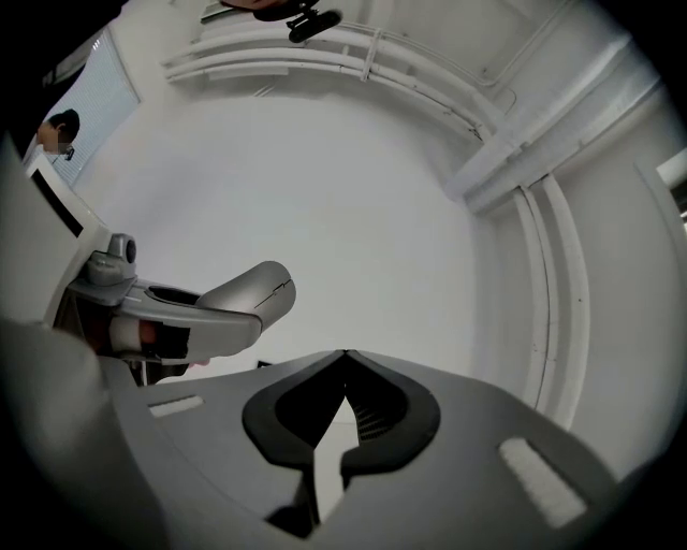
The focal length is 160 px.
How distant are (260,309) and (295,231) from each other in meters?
0.563

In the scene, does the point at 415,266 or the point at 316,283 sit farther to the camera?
the point at 415,266

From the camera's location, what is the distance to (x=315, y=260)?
24.86 inches

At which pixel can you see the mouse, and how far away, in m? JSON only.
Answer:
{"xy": [249, 300], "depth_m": 0.123}

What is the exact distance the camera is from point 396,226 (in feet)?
2.449

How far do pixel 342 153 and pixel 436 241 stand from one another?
0.703 metres

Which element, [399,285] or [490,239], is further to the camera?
[490,239]

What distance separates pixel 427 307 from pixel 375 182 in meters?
0.679

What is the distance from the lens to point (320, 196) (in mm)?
699

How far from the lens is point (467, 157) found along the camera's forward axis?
1130mm

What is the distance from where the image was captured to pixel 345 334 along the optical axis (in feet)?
1.939

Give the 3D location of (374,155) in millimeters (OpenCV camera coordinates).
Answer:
(174, -686, 837)

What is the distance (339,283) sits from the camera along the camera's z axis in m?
0.632

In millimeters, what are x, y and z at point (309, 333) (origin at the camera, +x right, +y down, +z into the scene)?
(-129, 230, 567)

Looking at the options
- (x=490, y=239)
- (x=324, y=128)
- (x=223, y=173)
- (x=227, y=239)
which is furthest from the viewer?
(x=490, y=239)

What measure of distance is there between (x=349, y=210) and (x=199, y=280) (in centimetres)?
70.2

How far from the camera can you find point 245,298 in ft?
0.399

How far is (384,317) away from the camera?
637 millimetres
